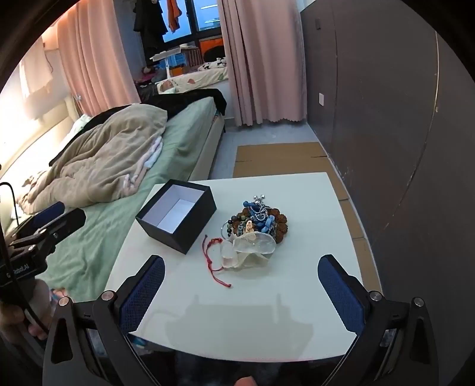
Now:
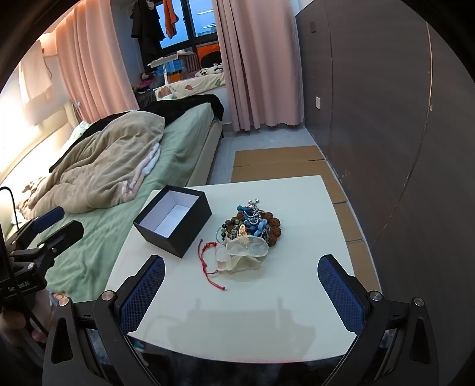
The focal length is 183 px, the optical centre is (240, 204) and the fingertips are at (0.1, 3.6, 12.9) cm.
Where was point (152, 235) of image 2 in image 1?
[155, 230]
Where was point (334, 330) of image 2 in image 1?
[335, 329]
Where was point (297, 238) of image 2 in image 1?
[303, 235]
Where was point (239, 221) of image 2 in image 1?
[245, 217]
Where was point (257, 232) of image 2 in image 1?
[265, 228]
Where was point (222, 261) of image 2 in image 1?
[228, 258]
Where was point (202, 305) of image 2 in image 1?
[201, 300]
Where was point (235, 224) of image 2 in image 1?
[242, 220]
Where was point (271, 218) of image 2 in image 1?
[278, 215]
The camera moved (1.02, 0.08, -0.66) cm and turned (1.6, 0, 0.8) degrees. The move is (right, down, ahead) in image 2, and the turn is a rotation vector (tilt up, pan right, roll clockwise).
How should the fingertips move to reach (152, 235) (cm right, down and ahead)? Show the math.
Same point in image 1: (155, 230)
Lens distortion: small
Without the rotation = (155, 230) rotated by (-1.6, 0, -0.8) degrees = (155, 236)
Disparity in x = 155 - 152 = 3 px, too small to triangulate
Depth: about 28.7 cm
Right of the camera: about -15.0 cm
Down from the camera: about 5.3 cm
From the fingertips = (right, down, depth) - fingertips = (-15.0, 5.3, 28.7) - (0.1, 3.6, 12.9) = (-15.1, 1.7, 15.8) cm
If I closed now, would that point be between the fingertips? no
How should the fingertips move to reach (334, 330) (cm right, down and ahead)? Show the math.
Same point in image 1: (335, 329)
Lens distortion: too large to triangulate
Depth: about 17.1 cm
Right of the camera: about 12.2 cm
Down from the camera: about 16.4 cm
From the fingertips = (right, down, depth) - fingertips = (12.2, 16.4, 17.1) - (0.1, 3.6, 12.9) = (12.1, 12.8, 4.2) cm
If I closed now, would that point be between the fingertips? no
